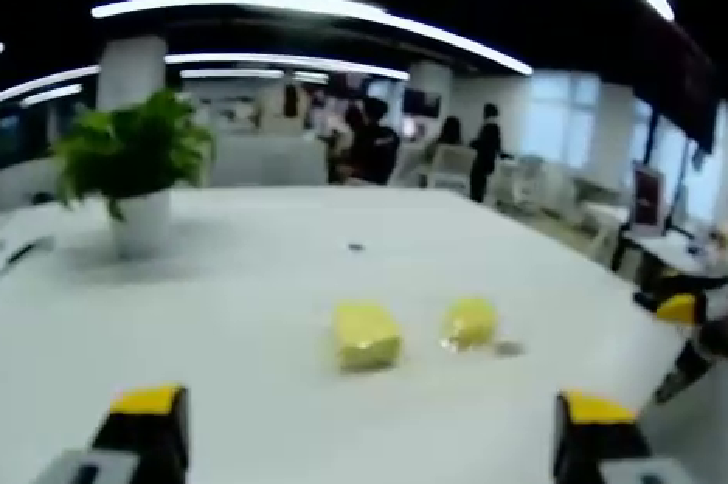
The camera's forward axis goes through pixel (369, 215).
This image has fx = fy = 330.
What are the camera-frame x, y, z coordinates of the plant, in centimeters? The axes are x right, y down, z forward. (-40.7, -15.6, 42.9)
